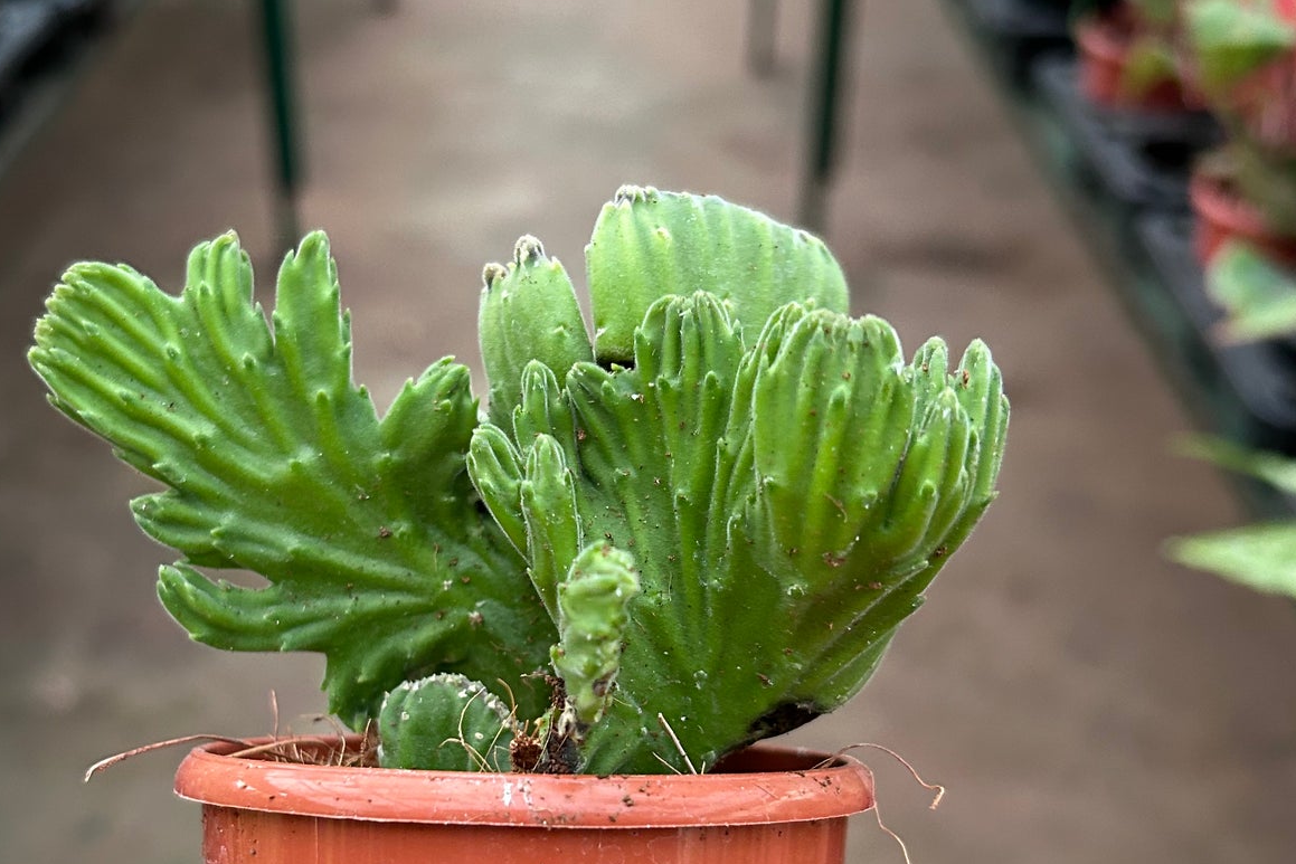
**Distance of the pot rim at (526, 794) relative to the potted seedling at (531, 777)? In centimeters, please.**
Approx. 0.2 centimeters

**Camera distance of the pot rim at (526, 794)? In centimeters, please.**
Approx. 29.1 centimeters

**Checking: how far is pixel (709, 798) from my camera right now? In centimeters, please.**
Approx. 29.4 centimeters

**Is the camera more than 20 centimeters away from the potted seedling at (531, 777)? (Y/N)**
Y

